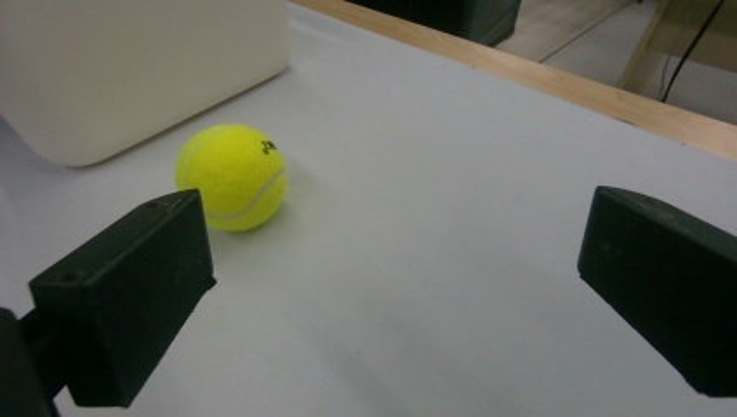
Query: ok so the surface at x=390, y=28 and the surface at x=411, y=384, which one is further away from the camera in this shot
(A) the surface at x=390, y=28
(B) the surface at x=411, y=384
Result: A
Query: What distance separates the surface at x=49, y=153 from the surface at x=325, y=231?
(A) 46.8 centimeters
(B) 21.6 centimeters
Result: B
Query: Camera distance of the surface at x=49, y=153?
(A) 27.6 centimeters
(B) 56.9 centimeters
Result: A
Query: Please tell me the depth of the surface at x=581, y=172 as seen from the camera.
(A) 42.7 centimeters
(B) 63.9 centimeters
(C) 28.5 centimeters
Result: C
Query: From where the camera sits, does the surface at x=430, y=362 lie nearer than the surface at x=428, y=91?
(A) Yes
(B) No
Result: A
Query: distance camera the surface at x=325, y=231
(A) 11.9 centimeters
(B) 24.9 centimeters
Result: B
